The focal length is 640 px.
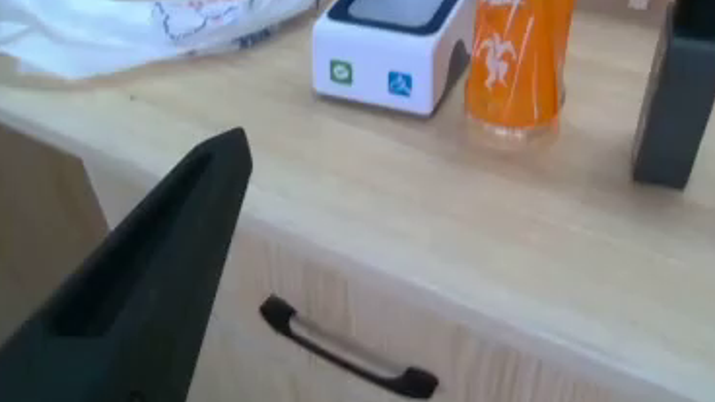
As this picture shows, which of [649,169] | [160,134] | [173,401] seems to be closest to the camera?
[173,401]

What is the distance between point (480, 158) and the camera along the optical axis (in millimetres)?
424

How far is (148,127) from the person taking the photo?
48.7 centimetres

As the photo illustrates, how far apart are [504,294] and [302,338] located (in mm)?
160

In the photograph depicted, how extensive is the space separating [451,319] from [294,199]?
0.131 m

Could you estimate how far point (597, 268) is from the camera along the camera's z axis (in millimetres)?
346

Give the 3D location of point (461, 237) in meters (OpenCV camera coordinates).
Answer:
(0.062, 0.022, 0.375)

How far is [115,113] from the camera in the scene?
19.77 inches

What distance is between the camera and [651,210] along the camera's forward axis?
1.218 feet

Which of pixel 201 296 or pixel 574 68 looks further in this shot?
pixel 574 68

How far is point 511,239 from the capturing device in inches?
14.52

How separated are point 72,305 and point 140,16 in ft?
1.674

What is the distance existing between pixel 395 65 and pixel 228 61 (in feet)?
0.546

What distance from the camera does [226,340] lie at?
0.570 metres

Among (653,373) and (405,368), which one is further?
(405,368)

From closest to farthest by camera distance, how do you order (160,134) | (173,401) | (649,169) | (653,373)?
(173,401) → (653,373) → (649,169) → (160,134)

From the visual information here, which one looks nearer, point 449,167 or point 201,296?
point 201,296

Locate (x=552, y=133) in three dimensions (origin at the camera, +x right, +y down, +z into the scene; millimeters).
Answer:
(137, -48, 433)

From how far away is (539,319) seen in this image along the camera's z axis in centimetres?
32.6

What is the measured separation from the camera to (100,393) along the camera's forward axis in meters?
0.075

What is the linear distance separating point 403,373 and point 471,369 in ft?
0.192

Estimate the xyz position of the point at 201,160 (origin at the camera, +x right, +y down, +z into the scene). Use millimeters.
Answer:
(-26, -7, 115)

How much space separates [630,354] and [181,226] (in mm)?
270
